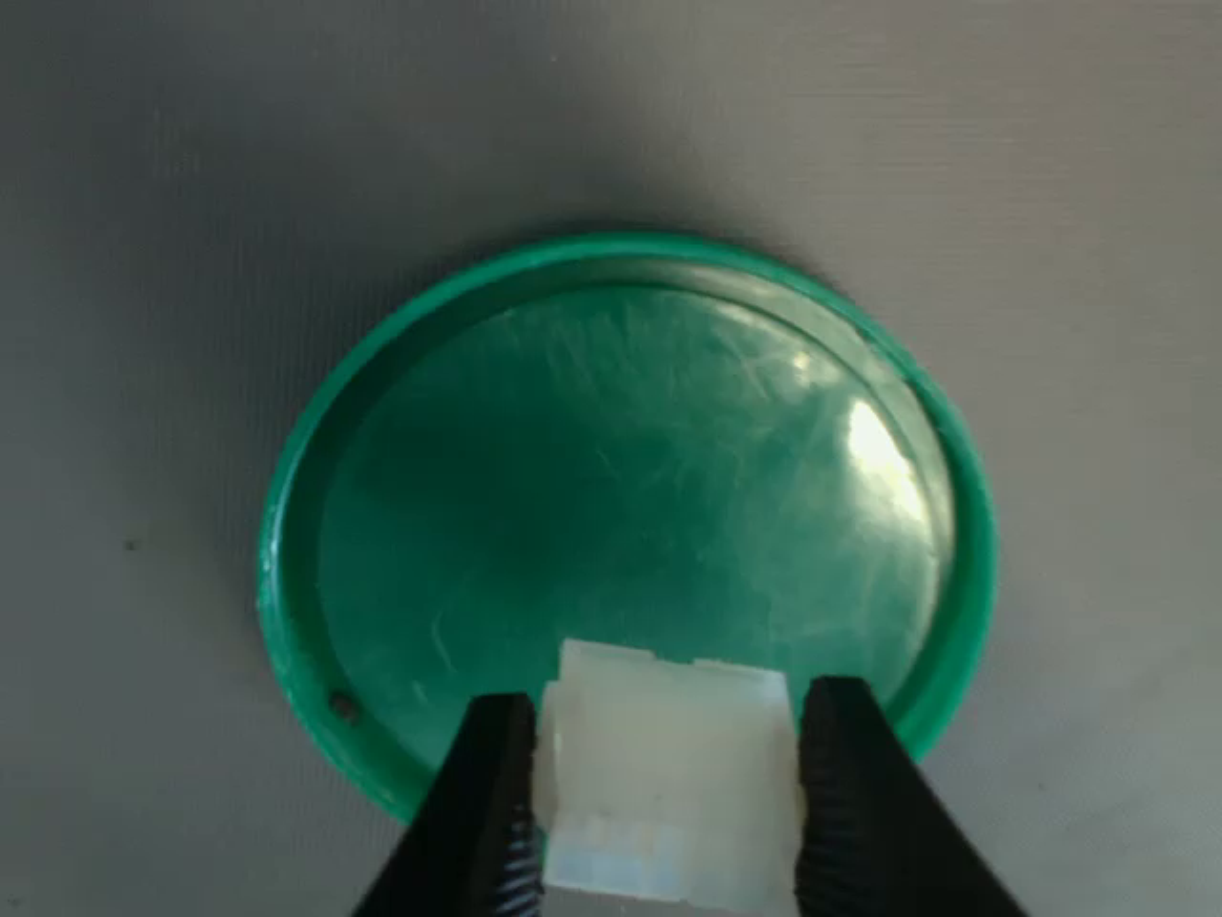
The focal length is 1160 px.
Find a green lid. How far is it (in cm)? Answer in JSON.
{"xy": [631, 344], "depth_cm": 13.6}
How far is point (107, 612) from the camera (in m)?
0.148
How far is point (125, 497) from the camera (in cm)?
14.2
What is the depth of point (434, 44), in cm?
12.5
